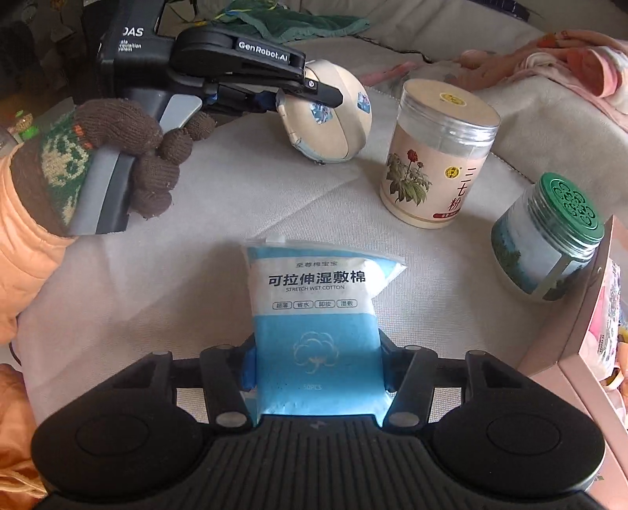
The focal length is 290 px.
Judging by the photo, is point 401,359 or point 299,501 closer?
point 299,501

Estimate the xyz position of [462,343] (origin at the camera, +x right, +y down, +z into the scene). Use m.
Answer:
(0.096, 0.052, 0.171)

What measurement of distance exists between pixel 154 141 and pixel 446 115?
177mm

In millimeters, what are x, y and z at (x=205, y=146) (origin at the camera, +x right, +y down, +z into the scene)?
(-121, -129, 283)

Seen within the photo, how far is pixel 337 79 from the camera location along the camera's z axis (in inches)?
8.61

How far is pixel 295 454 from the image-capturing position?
0.154ft

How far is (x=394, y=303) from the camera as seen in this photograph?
0.616 feet

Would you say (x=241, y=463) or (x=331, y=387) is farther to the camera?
(x=331, y=387)

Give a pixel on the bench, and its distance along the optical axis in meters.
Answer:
(196, 235), 0.213 meters

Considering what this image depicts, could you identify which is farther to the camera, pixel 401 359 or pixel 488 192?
pixel 488 192

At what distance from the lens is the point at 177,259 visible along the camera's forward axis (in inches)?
7.89

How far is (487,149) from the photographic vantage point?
0.163 m

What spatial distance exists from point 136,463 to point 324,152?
0.799 feet

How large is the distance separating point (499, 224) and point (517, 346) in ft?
0.306

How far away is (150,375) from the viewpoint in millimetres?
73

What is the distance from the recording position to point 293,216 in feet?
0.744

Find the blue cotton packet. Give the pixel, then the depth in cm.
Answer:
(317, 322), 11.6 cm

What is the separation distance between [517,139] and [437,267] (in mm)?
213

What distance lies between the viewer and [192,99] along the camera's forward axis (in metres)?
0.168
